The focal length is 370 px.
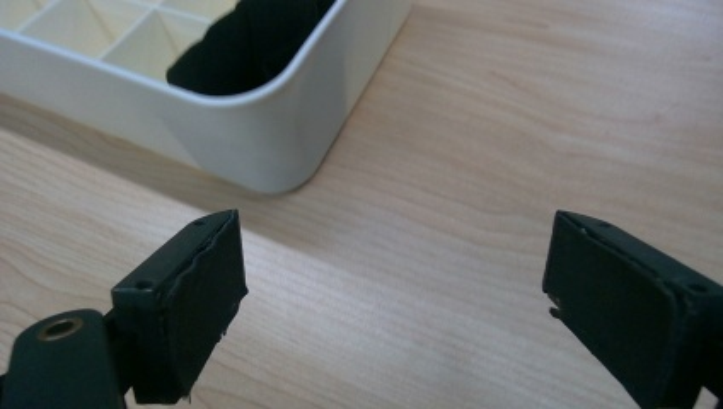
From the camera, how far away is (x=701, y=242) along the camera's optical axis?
0.574ft

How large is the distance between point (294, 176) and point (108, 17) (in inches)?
6.22

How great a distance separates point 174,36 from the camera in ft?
0.68

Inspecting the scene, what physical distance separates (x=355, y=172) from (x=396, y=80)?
74 mm

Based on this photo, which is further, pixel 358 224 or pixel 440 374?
pixel 358 224

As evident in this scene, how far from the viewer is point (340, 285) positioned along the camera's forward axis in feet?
0.56

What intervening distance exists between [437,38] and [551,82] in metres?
0.08

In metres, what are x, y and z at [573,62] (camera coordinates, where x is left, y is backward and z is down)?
(-0.138, -0.237, -0.092)

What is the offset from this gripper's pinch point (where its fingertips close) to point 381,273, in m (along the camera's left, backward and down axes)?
(-0.001, -0.062, 0.024)

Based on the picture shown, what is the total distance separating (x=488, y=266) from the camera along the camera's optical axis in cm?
17.4

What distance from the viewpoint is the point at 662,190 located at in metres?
0.19

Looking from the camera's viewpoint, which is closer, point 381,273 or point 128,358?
point 128,358

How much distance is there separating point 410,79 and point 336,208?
10.2 cm

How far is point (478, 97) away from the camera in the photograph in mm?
225

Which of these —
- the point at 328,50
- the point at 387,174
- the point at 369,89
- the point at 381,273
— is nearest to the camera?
the point at 328,50

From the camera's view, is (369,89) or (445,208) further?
(369,89)

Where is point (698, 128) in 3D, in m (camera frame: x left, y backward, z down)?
(-0.191, -0.207, -0.043)

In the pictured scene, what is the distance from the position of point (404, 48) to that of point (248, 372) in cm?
21.4

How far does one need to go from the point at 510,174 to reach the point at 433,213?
0.05 meters

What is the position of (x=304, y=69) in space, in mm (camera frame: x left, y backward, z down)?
(21, -137, -51)

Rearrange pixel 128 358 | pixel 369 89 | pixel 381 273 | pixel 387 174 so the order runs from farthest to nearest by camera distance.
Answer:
pixel 369 89
pixel 387 174
pixel 381 273
pixel 128 358

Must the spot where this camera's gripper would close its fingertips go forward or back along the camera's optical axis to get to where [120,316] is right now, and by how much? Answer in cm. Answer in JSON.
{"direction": "back", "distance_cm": 5.1}

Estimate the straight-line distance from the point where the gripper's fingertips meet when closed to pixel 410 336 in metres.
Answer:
0.07

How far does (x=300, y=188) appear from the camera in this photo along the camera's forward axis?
199mm

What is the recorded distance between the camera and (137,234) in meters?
0.19

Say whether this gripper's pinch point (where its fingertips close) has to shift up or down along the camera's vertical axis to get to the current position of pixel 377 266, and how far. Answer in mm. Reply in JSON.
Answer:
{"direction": "down", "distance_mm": 21}

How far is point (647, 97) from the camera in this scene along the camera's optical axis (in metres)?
0.22
